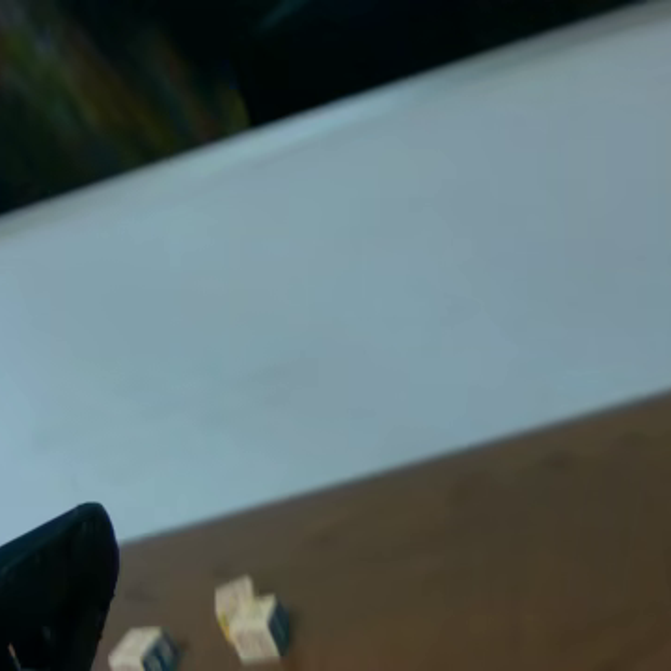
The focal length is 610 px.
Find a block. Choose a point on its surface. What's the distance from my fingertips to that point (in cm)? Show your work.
Where the fingertips would meet: at (401, 555), depth ≈ 9.5 cm
Block: at (261, 634), depth ≈ 43.0 cm
Ahead = object depth - fingertip depth = 43.0 - 9.5 = 33.5 cm
Right of the fingertips ≈ -10.0 cm
Down from the fingertips ≈ 18.1 cm
Distance = √(ahead² + right² + down²) = √(33.5² + (-10.0)² + 18.1²) = 39.4 cm
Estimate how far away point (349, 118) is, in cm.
55.7
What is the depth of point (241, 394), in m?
0.630
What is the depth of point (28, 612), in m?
0.075
